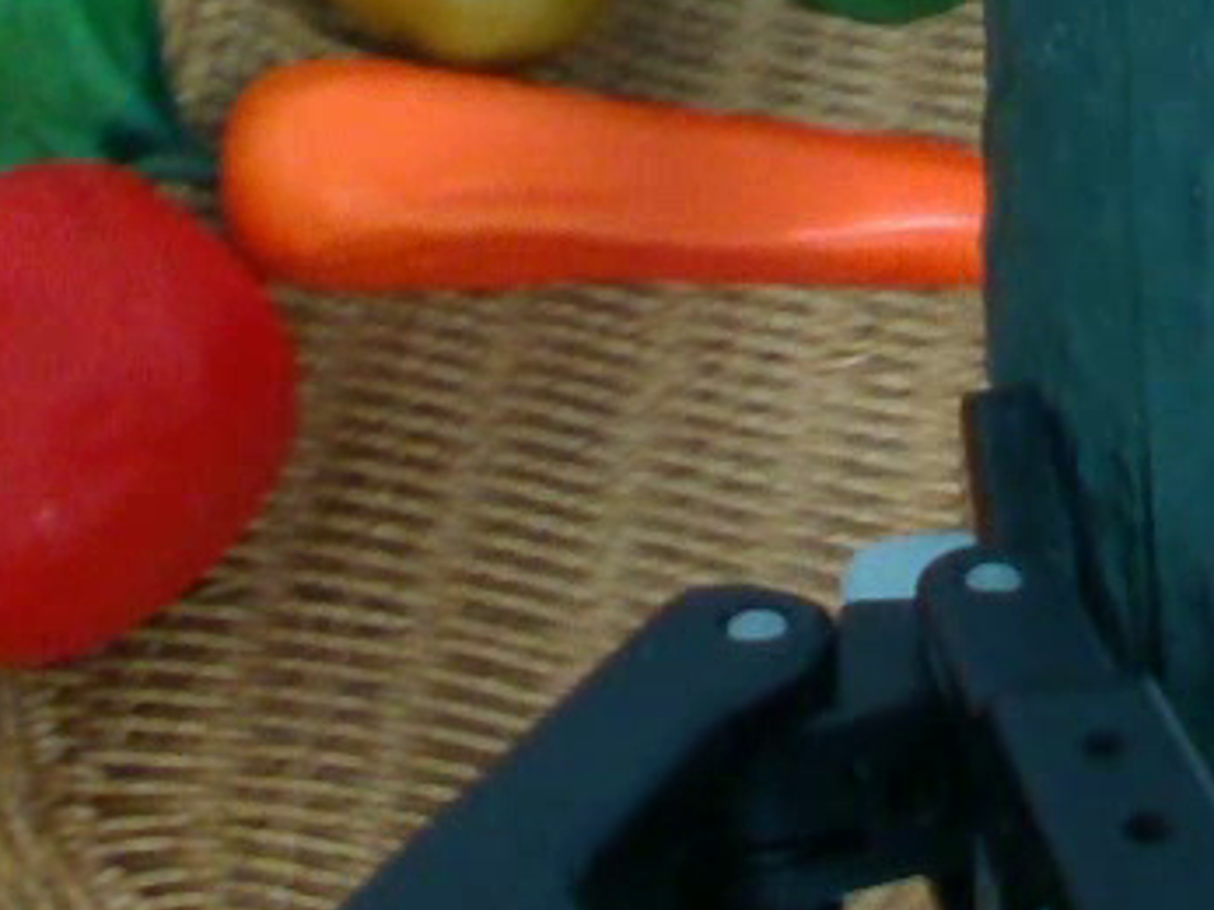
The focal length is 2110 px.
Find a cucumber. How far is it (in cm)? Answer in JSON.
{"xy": [1177, 92], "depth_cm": 16.6}
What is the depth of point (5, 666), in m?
0.382
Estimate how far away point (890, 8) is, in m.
0.411
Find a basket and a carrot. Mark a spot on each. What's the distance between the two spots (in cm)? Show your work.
Basket: at (537, 551), depth ≈ 39.4 cm
Carrot: at (572, 183), depth ≈ 37.9 cm
Offset across the image ≈ 6.9 cm
Depth offset = 39.4 - 37.9 = 1.5 cm
Total distance = sqrt(offset across the image^2 + depth offset^2) = sqrt(6.9^2 + 1.5^2) = 7.1 cm
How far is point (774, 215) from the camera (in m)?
0.387
